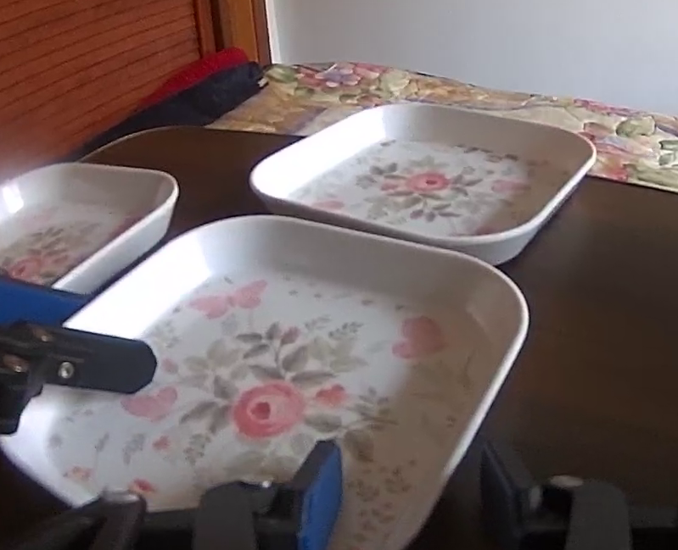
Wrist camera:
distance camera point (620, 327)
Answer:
0.217m from the camera.
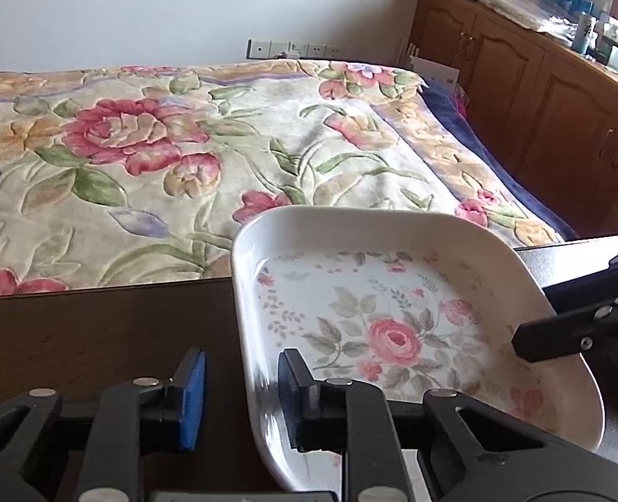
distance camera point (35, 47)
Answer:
1.447m from the camera.
